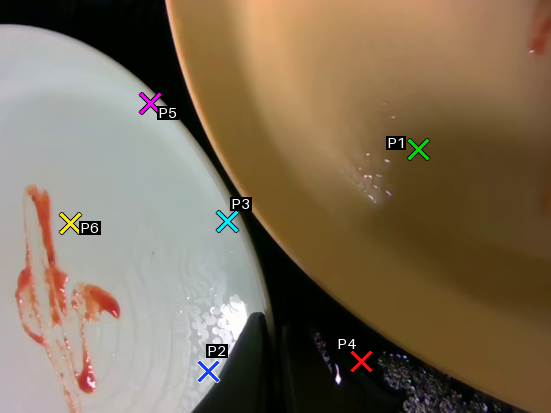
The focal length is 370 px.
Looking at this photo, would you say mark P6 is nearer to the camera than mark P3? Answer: no
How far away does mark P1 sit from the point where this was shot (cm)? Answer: 8.0 cm
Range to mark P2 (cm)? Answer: 11.0 cm
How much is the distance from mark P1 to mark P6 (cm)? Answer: 10.9 cm
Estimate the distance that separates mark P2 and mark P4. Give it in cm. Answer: 4.5 cm
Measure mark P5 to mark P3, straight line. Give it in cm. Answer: 4.1 cm
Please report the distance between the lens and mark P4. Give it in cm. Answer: 9.8 cm
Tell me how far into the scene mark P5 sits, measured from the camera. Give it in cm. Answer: 10.6 cm
